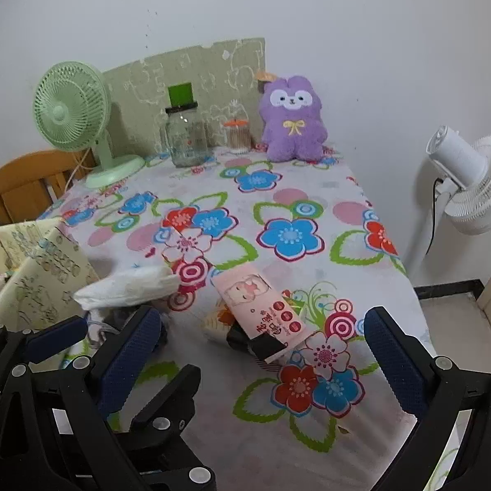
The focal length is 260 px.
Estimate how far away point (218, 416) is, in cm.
14.7
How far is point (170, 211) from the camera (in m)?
0.380
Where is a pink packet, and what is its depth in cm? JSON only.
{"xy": [259, 305], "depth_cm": 19.0}
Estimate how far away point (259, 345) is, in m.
0.166
